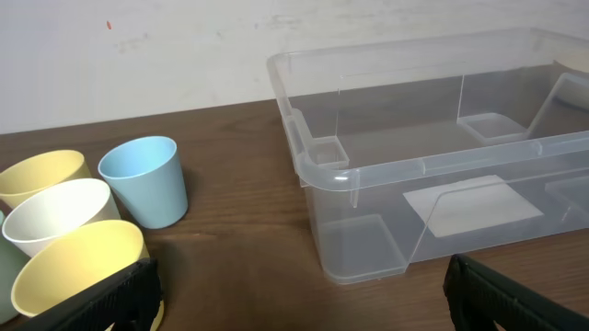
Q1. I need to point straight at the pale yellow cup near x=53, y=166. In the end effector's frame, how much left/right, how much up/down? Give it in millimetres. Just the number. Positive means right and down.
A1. -263, +70

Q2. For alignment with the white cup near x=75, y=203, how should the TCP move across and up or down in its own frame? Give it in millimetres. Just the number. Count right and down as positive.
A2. -212, +85

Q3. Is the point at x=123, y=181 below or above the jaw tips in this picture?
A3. above

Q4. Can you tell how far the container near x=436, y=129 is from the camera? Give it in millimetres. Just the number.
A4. 462

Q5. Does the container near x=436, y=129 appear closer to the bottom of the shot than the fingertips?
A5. no

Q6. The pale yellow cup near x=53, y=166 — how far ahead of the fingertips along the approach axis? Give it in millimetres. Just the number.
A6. 216

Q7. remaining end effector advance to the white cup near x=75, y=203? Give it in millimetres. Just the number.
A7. 167

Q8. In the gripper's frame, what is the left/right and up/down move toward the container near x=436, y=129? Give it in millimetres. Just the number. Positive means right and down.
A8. +218, +80

